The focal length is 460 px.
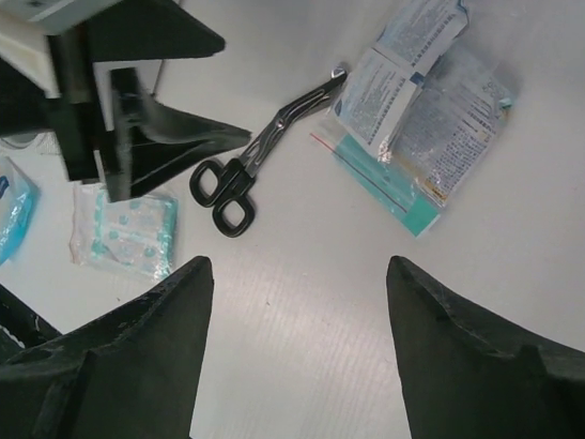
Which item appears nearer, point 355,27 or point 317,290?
point 355,27

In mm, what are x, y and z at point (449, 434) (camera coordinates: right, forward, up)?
(30, 87, -41)

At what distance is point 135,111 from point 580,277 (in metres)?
0.231

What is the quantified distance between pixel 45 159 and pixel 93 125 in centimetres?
29.5

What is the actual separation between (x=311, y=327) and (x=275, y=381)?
53 mm

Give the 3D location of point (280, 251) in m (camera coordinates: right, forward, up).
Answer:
(-0.008, 0.324, -0.022)

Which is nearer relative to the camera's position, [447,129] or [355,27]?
[447,129]

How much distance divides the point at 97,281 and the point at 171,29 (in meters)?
0.258

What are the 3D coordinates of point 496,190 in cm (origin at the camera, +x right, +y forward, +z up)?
(11.5, 25.4, 1.6)

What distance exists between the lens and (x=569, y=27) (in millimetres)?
231

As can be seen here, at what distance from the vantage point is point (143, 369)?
84mm

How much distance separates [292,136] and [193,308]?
209mm

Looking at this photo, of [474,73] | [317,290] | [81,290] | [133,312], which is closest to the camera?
[133,312]

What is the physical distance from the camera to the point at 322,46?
0.299 meters

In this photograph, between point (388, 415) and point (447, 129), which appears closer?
point (447, 129)

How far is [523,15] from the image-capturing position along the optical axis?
24.1 centimetres

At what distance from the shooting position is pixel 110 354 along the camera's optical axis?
0.075 m

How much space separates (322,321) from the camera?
31.2cm

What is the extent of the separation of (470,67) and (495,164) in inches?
2.16

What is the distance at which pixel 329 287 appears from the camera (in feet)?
1.008

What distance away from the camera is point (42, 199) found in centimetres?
44.9

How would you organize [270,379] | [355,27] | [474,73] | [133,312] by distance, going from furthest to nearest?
[270,379], [355,27], [474,73], [133,312]

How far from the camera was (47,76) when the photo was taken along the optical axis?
165mm
